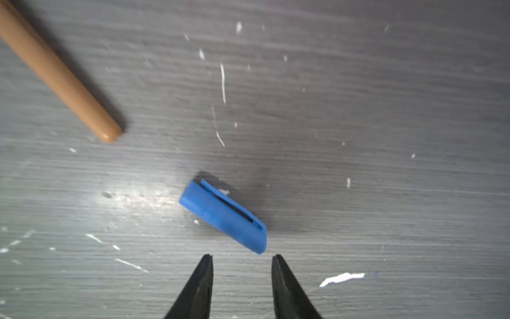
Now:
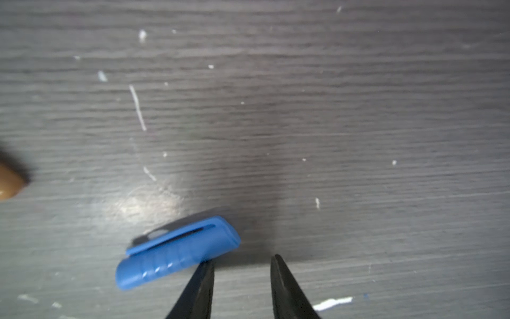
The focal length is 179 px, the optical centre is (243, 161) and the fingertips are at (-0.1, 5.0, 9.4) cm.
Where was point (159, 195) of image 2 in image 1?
[224, 158]
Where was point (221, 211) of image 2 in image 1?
[270, 179]
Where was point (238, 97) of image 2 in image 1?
[301, 86]
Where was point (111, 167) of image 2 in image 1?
[191, 129]
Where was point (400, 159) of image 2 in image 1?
[418, 154]
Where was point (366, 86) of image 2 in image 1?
[399, 90]
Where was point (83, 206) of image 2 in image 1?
[161, 159]
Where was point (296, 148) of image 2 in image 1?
[338, 133]
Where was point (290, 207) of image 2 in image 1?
[326, 183]
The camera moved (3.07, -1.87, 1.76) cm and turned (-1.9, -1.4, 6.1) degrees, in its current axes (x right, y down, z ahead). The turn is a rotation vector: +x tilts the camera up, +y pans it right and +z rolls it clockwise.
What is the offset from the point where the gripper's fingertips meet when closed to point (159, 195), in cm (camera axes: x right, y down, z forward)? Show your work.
Match in image 1: (224, 158)
Lens distortion: small
With the camera's turn undone = (224, 158) rotated by (1.9, 1.4, -6.1) degrees = (228, 154)
Parallax in x = 228 - 159 = 69 px
Pixels from centre = 228 - 243 = -15 px
Depth = (focal length × move right - pixels from centre × move ahead) / parallax = (179 × 3.07 - (-15) × 1.76) / 69 = (549.53 - (-26.4)) / 69 = 575.93 / 69 = 8.3 cm
Right of the camera = (x - centre x) × depth / focal length = (159 - 243) × 8.3 / 179 = -3.9 cm
Down from the camera = (y - centre y) × depth / focal length = (195 - 161) × 8.3 / 179 = 1.6 cm
From the fingertips = (right, down, depth) - fingertips = (-3.9, 1.6, 8.3) - (-0.1, 5.0, 9.4) = (-3.8, -3.4, -1.1) cm
Between the fingers? no
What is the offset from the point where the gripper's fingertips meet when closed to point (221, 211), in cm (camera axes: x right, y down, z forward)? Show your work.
Match in image 1: (270, 179)
Lens distortion: small
With the camera's turn undone = (270, 179) rotated by (1.9, 1.4, -6.1) degrees = (276, 170)
Parallax in x = 276 - 221 = 55 px
Pixels from centre = 276 - 243 = 33 px
Depth = (focal length × move right - pixels from centre × move ahead) / parallax = (179 × 3.07 - 33 × 1.76) / 55 = (549.53 - 58.08) / 55 = 491.45 / 55 = 8.9 cm
Right of the camera ≈ -1.1 cm
Down from the camera ≈ 2.3 cm
From the fingertips = (right, down, depth) - fingertips = (-1.1, 2.3, 8.9) - (-0.1, 5.0, 9.4) = (-1.0, -2.7, -0.5) cm
Between the fingers? no
